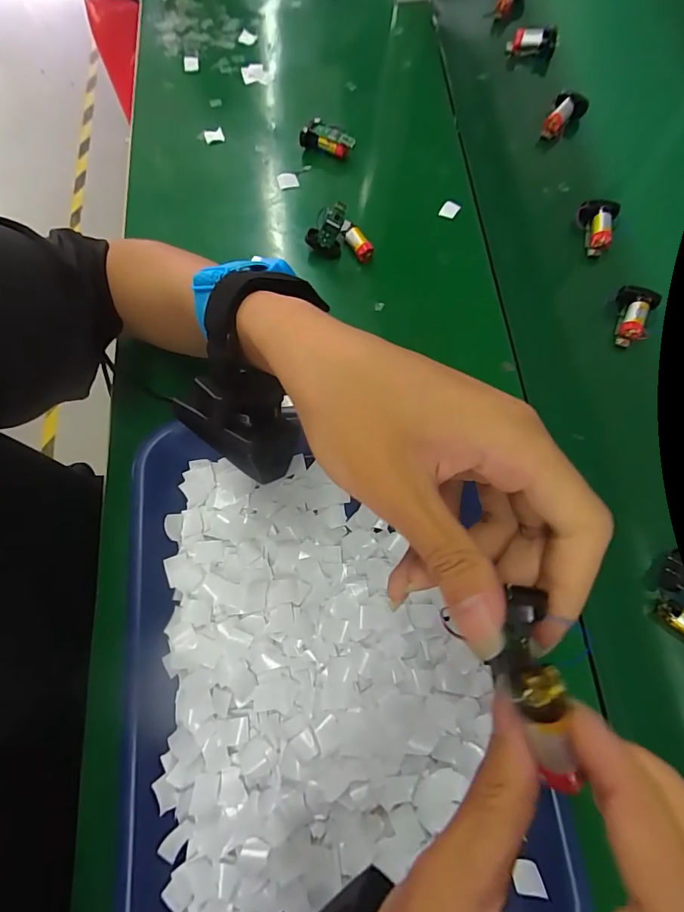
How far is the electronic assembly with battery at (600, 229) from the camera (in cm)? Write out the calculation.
Endpoints: (597, 199), (597, 258)
True span ≈ 5.4 cm
Span in the image = 258 − 199 = 59 px
Focal length ≈ 430 px
Distance = focal length × true span / span in the image = 430 × 5.4 / 59 = 39.4 cm
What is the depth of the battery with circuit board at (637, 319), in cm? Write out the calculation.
Endpoints: (643, 287), (617, 347)
True span ≈ 5.6 cm
Span in the image = √((643 − 617)² + (347 − 287)²) = 65 px
Distance = focal length × true span / span in the image = 430 × 5.6 / 65 = 37.0 cm
